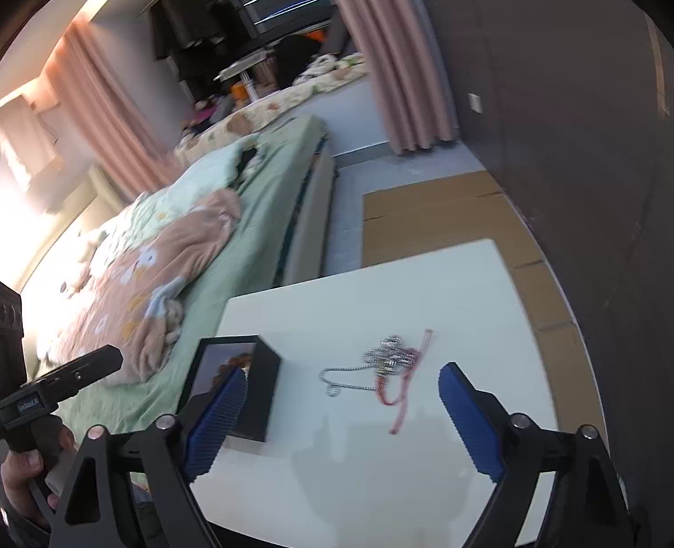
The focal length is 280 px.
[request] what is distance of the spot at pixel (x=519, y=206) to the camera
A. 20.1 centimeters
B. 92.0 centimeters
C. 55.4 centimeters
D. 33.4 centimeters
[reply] B
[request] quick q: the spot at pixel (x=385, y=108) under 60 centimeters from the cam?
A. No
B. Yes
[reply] A
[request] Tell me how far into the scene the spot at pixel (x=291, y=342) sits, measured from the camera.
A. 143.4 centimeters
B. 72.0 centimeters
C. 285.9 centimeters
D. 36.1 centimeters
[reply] D
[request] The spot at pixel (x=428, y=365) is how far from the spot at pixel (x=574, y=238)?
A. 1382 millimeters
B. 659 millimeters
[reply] B
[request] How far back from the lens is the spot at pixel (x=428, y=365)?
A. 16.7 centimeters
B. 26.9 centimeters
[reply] B
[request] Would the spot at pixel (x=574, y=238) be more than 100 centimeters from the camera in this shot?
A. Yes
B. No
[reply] B
